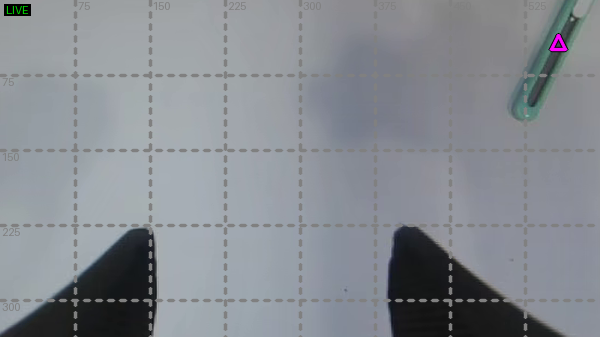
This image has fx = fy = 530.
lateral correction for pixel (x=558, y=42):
19.0 cm right.
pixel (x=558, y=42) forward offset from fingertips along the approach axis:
24.9 cm.
